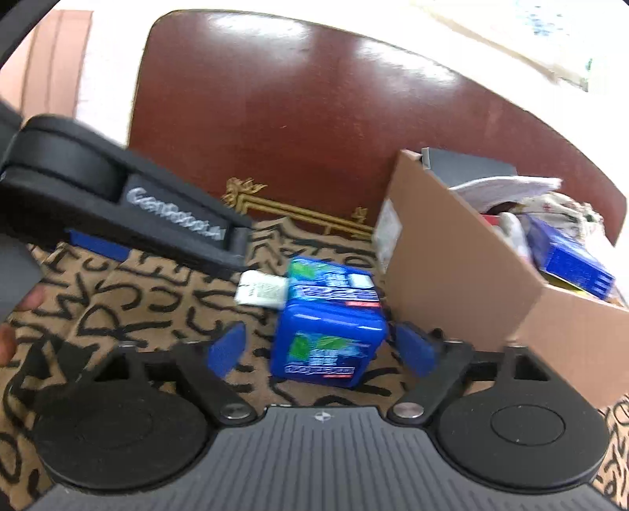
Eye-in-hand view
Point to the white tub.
Not found.
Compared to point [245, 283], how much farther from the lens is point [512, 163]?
Around 9.8 cm.
